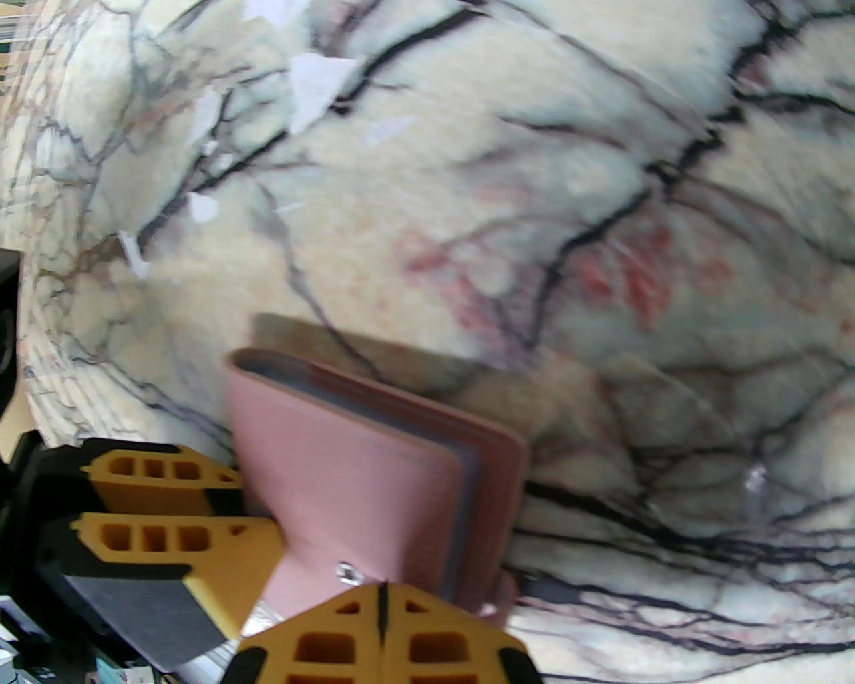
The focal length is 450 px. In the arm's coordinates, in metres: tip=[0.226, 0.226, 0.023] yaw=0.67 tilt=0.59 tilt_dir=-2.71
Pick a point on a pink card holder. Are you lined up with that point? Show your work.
Pink card holder: at (346, 460)
Going straight down, the gripper lands at: (409, 553)
Gap right in the picture ≈ -0.017 m
Gap up in the picture ≈ 0.020 m
Picture right, in the arm's axes = (cos(yaw), sin(yaw)) = (cos(0.67), sin(0.67)) = (0.784, 0.621)
Picture up, in the arm's axes = (-sin(yaw), cos(yaw)) = (-0.621, 0.784)
Move = gap right × picture right + gap up × picture up = -0.017 × (0.784, 0.621) + 0.020 × (-0.621, 0.784) = (-0.026, 0.005) m
New position = tip + move = (0.226, 0.226) + (-0.026, 0.005) = (0.200, 0.231) m
Distance to move = √((-0.026)² + 0.005²) = 0.026 m
Lined up (within 0.02 m)? 0.026 ≥ 0.02, so no
